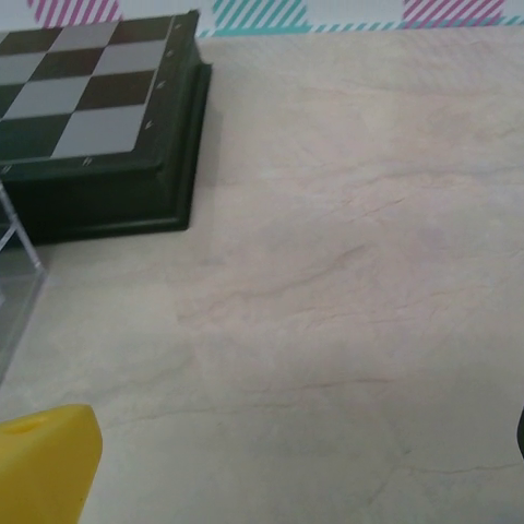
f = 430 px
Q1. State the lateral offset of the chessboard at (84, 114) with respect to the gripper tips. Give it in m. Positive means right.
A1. -0.122

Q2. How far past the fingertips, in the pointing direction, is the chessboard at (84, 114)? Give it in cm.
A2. 17.4

